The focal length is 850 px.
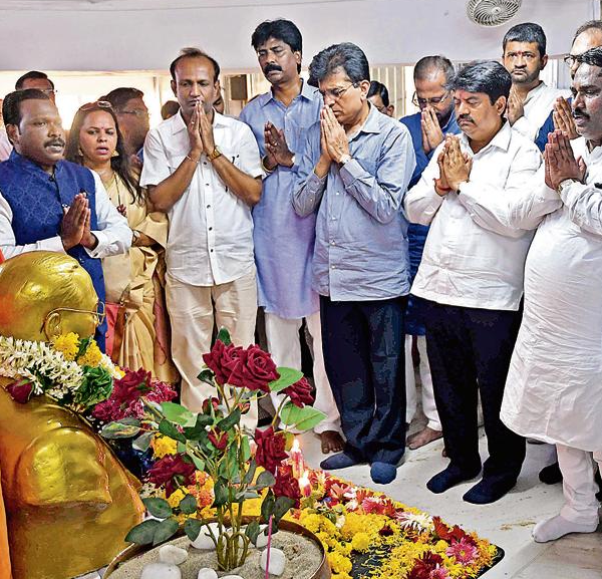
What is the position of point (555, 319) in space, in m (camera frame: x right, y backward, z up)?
(0.87, -2.88, -0.10)

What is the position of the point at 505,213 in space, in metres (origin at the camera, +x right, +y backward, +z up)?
(0.77, -3.20, 0.29)

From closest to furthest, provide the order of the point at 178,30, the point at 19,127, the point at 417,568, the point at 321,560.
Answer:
the point at 321,560 → the point at 417,568 → the point at 19,127 → the point at 178,30

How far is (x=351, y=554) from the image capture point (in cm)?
288

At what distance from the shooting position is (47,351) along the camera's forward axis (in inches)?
81.1

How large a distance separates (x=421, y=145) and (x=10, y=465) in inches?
106

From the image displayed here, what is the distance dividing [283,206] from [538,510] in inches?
68.7

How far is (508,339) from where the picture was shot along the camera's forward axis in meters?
3.38

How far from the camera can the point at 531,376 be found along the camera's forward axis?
2970 mm

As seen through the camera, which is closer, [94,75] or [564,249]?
[564,249]

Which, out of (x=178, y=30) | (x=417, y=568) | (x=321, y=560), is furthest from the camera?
(x=178, y=30)

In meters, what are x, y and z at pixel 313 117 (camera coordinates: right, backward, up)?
(0.06, -4.07, 0.82)

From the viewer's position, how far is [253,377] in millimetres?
1678

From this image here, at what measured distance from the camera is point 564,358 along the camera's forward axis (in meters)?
2.87

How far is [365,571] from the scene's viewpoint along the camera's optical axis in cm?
278

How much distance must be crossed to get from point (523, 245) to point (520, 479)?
108 centimetres

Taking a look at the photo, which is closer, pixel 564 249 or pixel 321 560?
pixel 321 560

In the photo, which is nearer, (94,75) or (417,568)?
(417,568)

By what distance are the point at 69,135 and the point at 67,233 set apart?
2.23 ft

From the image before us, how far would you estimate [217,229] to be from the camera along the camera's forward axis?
3.95 m

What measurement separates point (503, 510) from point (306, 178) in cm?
168

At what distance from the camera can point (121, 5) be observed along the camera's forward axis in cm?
494

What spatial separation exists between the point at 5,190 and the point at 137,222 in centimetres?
68
